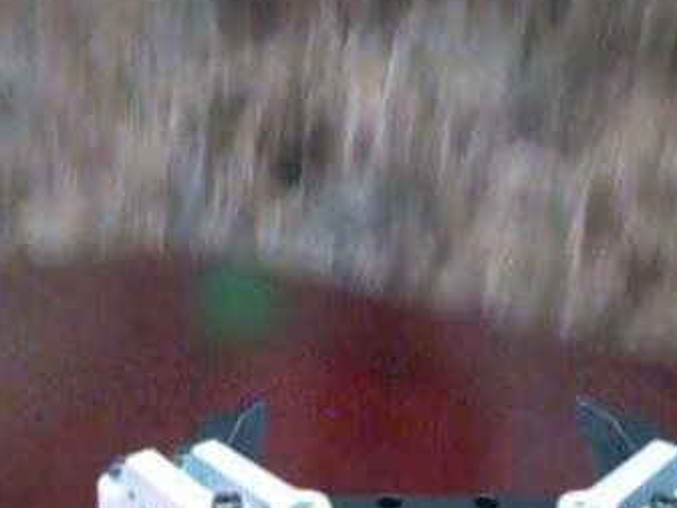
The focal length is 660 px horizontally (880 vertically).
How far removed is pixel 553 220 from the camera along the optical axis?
0.33 m

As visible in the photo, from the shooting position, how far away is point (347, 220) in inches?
15.12

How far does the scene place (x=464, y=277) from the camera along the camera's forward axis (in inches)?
14.82

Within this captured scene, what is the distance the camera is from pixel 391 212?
377 millimetres
